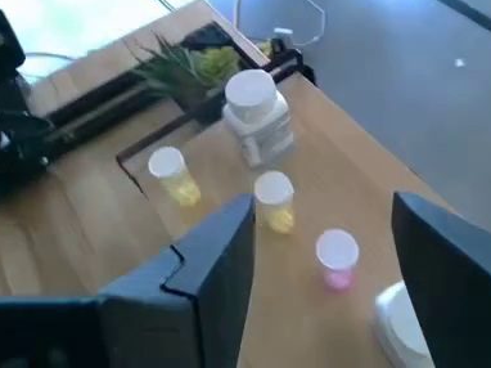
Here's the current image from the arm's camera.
distance from fingertips to the white cap at [338, 250] ... 16.7 centimeters.
